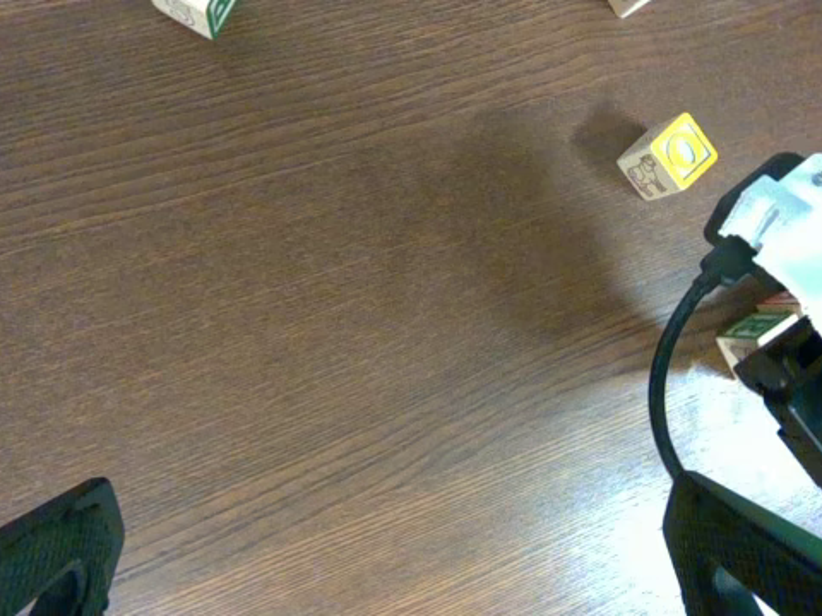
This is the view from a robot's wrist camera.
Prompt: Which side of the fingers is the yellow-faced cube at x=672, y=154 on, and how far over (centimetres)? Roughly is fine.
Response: 14 cm to the right.

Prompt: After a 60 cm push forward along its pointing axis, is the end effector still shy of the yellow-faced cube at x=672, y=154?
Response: no

